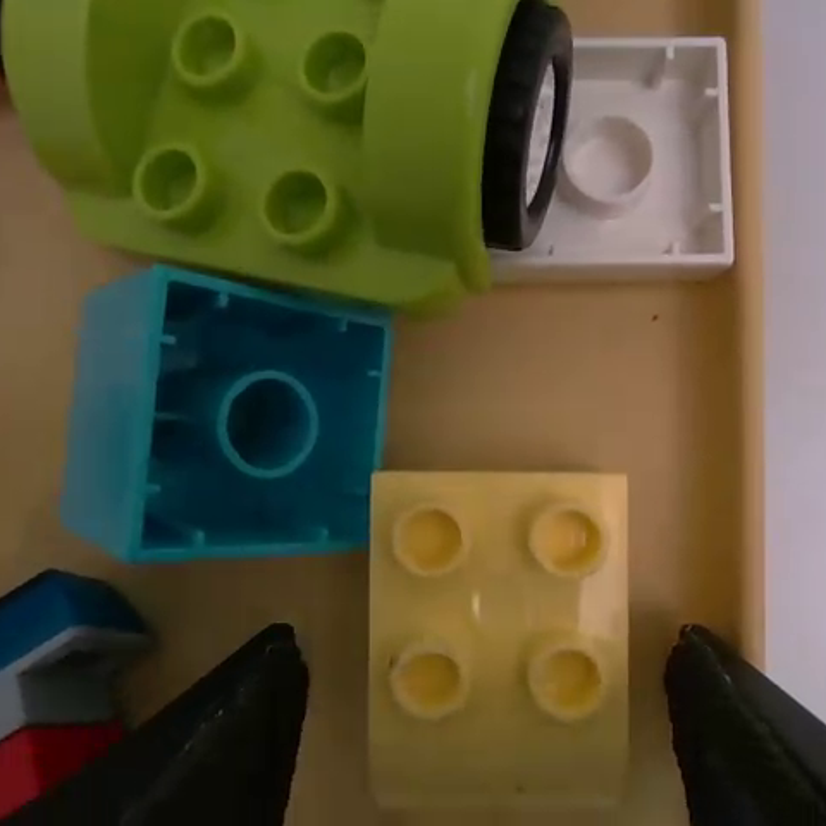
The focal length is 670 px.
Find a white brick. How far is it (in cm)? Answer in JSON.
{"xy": [673, 155], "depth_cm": 9.5}
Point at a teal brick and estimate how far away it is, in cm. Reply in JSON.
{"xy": [267, 424], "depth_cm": 8.7}
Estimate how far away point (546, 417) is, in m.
0.099
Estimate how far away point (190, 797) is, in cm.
6.1
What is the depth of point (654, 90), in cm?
9.5
